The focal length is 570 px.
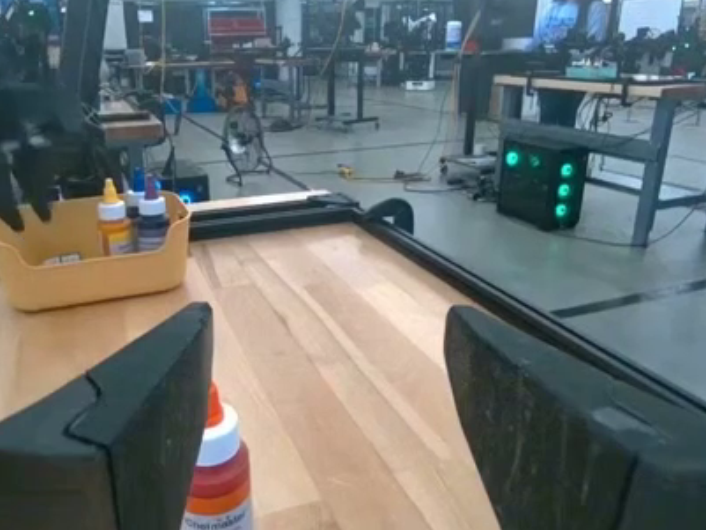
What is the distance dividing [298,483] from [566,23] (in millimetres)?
3836

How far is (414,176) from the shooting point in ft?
14.441

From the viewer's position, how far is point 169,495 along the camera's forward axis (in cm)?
7.9

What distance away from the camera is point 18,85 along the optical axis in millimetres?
485

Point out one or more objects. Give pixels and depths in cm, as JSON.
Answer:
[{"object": "red-capped bottle", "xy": [217, 474], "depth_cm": 23.8}]

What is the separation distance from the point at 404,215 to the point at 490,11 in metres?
3.575

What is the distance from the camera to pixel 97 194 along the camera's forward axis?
0.664m

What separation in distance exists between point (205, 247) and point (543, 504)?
0.693 meters

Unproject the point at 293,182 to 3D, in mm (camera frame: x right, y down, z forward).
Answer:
(-429, -584, 3960)

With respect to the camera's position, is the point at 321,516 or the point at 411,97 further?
the point at 411,97

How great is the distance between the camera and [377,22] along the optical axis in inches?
186.57

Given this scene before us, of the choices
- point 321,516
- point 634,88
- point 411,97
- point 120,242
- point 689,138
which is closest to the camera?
point 321,516

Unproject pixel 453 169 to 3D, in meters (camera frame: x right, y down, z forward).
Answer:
(0.751, -0.734, 4.470)

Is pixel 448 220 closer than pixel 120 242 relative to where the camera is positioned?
No

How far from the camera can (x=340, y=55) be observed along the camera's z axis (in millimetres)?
4815

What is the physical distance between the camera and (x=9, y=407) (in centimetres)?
39.3

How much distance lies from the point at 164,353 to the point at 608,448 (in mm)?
56

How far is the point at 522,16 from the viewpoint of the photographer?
3.785 m
